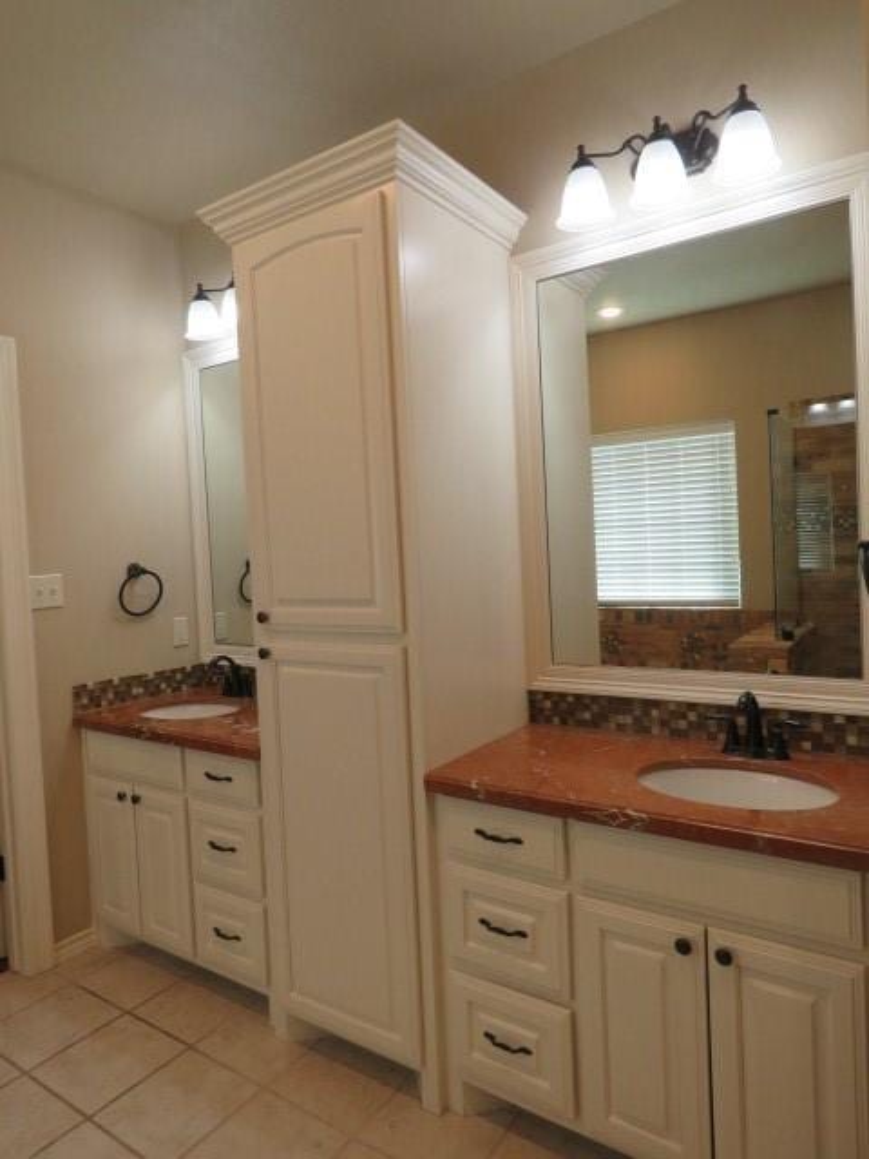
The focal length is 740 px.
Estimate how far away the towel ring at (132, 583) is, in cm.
284.4
